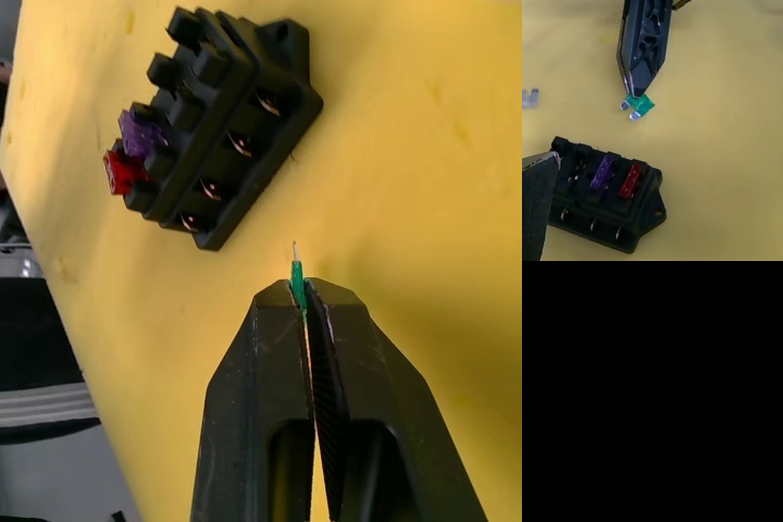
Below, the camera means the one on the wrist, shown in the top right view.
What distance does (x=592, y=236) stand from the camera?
7.38 inches

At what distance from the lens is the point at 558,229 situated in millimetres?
203

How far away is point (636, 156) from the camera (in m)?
0.229

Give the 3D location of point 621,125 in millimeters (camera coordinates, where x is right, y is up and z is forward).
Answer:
(-21, 4, 242)

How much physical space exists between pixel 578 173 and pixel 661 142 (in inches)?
2.42

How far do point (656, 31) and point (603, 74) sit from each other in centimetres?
5.6

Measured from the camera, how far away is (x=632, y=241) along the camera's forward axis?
0.618 feet

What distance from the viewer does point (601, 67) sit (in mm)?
275

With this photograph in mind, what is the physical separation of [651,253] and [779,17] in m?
0.222

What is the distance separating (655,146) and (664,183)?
27mm

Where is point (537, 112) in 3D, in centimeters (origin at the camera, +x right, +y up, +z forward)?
(-8.3, 1.4, 25.5)

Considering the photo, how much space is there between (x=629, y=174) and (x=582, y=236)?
0.143 feet

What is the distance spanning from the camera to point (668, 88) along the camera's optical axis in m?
0.258

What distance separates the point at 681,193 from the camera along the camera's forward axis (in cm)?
21.2

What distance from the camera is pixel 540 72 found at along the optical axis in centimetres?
27.7

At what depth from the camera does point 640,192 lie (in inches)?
7.38

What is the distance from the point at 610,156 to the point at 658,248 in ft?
0.188

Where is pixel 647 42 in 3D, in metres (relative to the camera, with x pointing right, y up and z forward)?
(-0.004, 0.059, 0.237)
